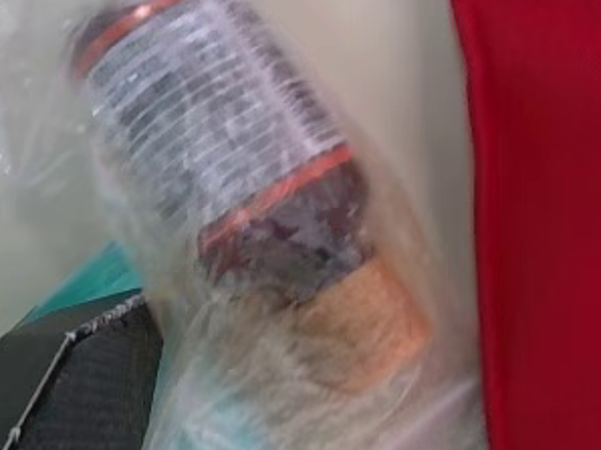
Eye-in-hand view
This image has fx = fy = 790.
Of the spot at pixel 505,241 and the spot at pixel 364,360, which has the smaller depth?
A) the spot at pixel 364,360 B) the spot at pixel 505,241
A) the spot at pixel 364,360
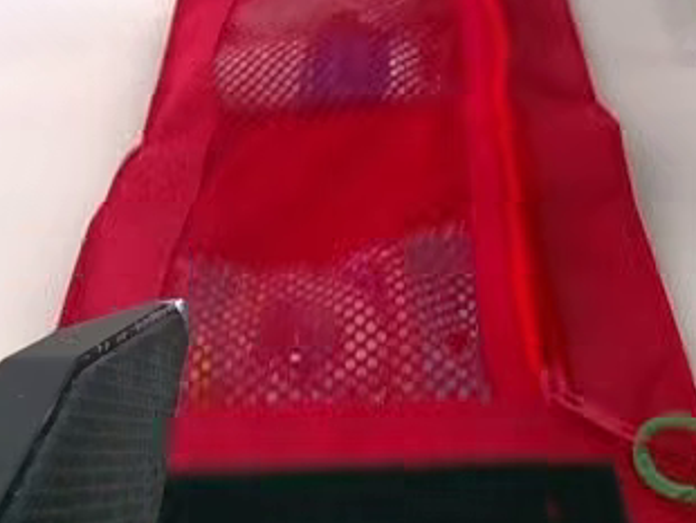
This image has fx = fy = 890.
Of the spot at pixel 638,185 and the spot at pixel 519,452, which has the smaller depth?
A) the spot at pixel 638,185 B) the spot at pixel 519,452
B) the spot at pixel 519,452
